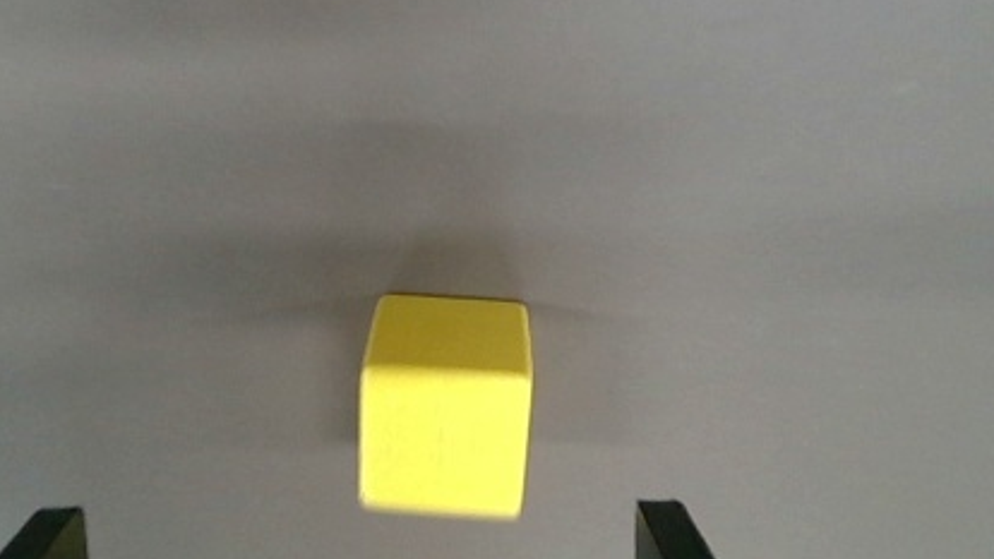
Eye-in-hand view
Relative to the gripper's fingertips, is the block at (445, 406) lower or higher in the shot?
The block at (445, 406) is higher in the shot.
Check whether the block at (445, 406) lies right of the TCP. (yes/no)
yes
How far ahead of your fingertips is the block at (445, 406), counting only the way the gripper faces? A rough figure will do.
Roughly 10 cm ahead of the tips.
